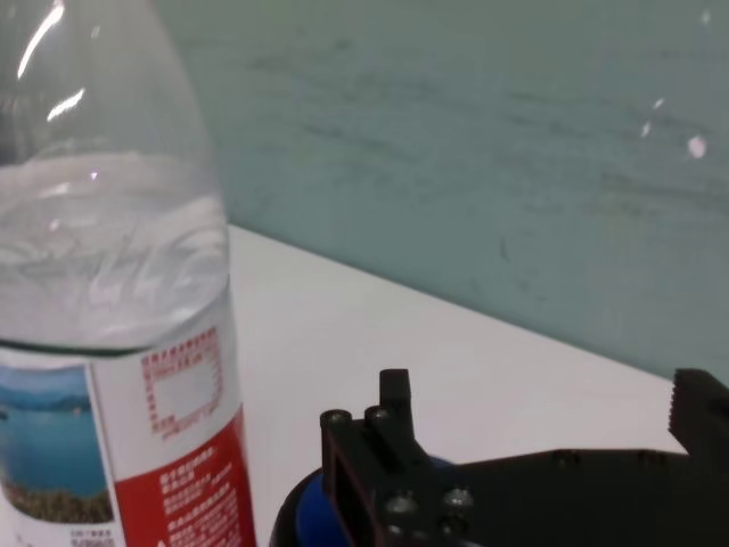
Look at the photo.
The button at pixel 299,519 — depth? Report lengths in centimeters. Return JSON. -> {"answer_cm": 22.7}
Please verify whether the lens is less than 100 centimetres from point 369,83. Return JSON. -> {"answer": true}
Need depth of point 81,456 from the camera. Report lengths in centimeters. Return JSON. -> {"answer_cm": 15.5}
